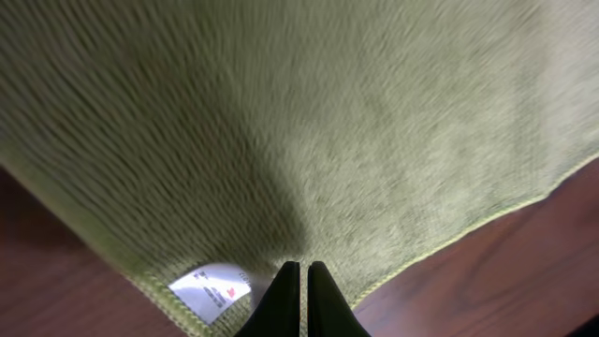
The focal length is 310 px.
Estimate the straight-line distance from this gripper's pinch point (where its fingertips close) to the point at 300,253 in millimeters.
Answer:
15

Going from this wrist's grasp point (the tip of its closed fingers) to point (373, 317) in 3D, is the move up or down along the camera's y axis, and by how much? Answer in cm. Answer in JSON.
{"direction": "down", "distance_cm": 3.8}

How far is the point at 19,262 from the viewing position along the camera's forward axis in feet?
0.261

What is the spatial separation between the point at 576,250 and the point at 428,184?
144 mm

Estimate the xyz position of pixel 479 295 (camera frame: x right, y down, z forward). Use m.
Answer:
(0.100, 0.071, 0.169)

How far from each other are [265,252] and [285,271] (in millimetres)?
21

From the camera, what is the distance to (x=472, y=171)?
0.396ft

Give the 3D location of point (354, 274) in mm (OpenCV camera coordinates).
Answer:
(22, 43, 125)

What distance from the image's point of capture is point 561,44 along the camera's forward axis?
0.104 m

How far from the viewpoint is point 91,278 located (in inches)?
3.47

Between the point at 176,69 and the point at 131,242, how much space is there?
0.051 metres

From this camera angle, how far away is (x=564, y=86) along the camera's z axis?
0.115 metres

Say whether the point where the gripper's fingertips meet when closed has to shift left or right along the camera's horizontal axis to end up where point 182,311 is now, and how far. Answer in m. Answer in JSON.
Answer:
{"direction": "left", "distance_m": 0.039}

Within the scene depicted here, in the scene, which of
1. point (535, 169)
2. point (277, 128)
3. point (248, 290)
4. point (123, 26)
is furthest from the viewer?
point (535, 169)

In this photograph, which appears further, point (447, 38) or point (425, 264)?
point (425, 264)

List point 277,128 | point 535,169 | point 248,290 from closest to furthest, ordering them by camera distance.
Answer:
point 277,128 < point 248,290 < point 535,169

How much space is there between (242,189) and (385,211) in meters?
0.055

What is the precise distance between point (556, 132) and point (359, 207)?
0.092 m

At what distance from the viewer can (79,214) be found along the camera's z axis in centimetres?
7.8

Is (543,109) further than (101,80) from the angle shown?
Yes

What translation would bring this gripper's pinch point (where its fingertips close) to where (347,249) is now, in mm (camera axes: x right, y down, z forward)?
(19, -3, 22)

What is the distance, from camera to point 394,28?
84 mm

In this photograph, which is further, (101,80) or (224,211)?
(224,211)

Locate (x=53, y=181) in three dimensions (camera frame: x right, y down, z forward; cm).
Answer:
(-6.0, 0.3, 7.3)

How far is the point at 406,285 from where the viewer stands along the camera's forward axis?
0.142 metres

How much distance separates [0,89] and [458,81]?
0.119 meters

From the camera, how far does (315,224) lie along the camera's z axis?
0.106 meters
